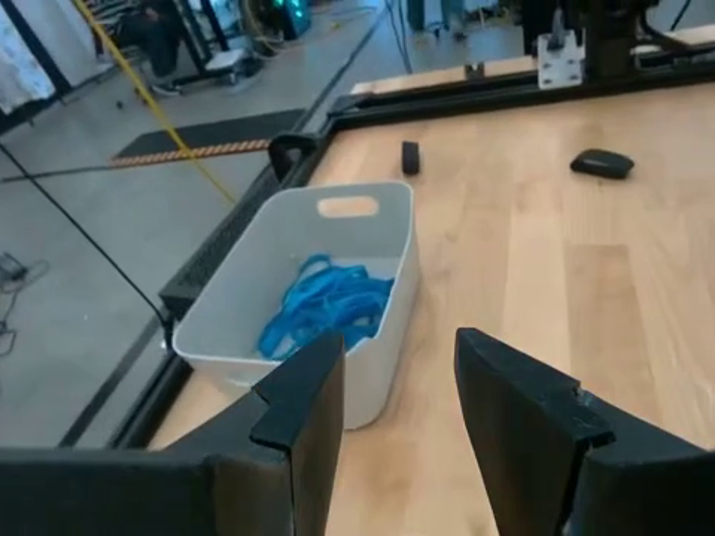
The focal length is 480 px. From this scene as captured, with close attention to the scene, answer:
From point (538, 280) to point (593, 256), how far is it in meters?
0.051

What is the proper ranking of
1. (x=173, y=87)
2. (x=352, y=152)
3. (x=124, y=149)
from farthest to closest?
1. (x=173, y=87)
2. (x=124, y=149)
3. (x=352, y=152)

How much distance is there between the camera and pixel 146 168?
10.320 feet

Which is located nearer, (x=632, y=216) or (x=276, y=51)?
(x=632, y=216)

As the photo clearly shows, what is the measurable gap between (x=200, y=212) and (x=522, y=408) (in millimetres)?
2572

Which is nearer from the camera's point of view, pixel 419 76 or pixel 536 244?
pixel 536 244

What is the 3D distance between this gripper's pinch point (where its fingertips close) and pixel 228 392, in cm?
26.0

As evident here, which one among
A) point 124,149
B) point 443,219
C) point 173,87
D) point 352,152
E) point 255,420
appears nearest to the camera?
point 255,420

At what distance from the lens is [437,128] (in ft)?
2.101

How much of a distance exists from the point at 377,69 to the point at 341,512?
344.7 centimetres

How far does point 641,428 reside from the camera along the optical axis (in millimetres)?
62

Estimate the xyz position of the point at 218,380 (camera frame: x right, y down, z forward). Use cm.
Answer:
(-9.4, 7.6, 32.7)

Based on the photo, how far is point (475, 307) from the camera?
1.264 feet

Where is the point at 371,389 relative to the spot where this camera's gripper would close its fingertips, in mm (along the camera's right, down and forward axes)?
(-2, 58, 202)

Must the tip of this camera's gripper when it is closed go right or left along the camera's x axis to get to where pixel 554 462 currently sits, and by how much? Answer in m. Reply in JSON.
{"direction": "right", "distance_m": 0.017}

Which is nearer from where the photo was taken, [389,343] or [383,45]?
[389,343]

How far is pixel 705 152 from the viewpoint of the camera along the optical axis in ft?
1.492

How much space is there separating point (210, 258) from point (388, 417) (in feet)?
2.705

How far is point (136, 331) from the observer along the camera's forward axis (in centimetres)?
189.7

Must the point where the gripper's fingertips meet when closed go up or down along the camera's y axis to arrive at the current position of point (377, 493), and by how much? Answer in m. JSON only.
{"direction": "down", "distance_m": 0.118}

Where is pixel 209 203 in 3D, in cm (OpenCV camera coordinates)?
(-77.7, -34.0, 253.6)

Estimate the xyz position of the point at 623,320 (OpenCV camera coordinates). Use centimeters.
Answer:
(18.9, 3.7, 33.9)

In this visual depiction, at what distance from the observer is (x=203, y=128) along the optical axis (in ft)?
11.253

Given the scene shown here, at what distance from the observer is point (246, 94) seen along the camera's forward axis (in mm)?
3768

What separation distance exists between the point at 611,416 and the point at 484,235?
1.300 ft

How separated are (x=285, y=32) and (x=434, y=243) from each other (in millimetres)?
4647

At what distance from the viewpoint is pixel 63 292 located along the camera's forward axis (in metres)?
2.271
